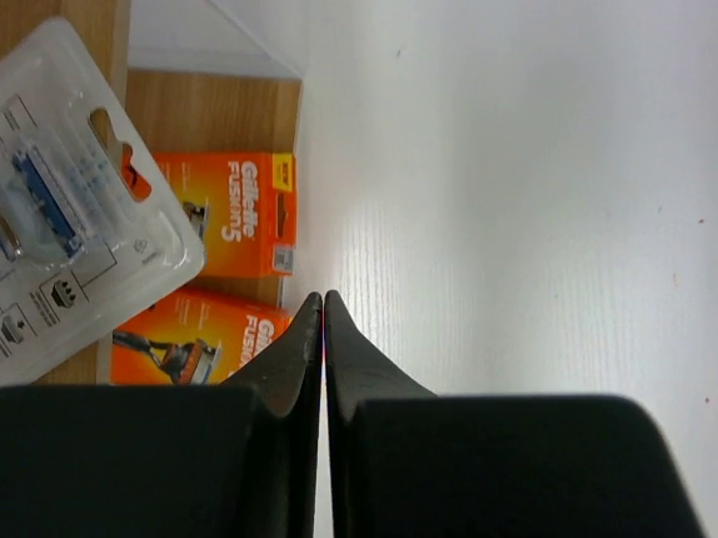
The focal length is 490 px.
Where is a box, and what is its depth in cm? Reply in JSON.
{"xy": [238, 198], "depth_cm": 39.2}
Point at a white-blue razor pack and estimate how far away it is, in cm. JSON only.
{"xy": [40, 252], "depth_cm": 17.8}
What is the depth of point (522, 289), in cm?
39.1
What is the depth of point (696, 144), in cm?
35.5
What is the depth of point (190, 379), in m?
0.416
